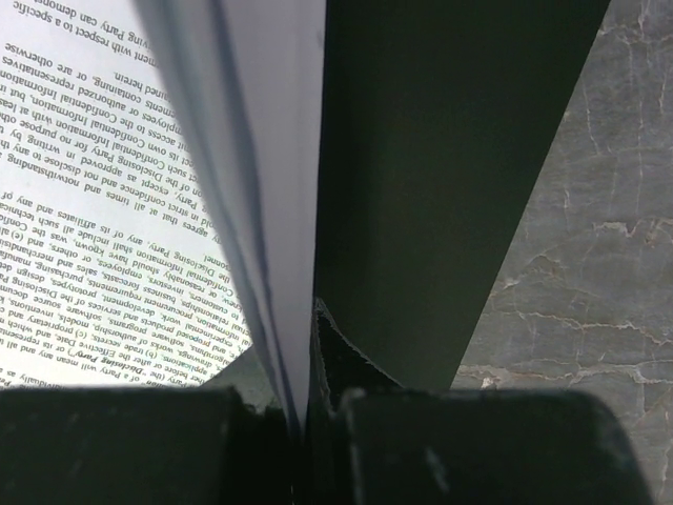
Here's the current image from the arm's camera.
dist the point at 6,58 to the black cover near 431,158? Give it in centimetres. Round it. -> Approximately 14 cm
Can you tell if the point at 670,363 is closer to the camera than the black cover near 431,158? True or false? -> False
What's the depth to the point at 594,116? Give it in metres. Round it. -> Approximately 0.16 m
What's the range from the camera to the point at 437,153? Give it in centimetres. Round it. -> Approximately 16 cm
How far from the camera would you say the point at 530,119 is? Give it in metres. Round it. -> Approximately 0.16 m
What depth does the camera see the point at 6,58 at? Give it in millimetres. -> Approximately 134 mm
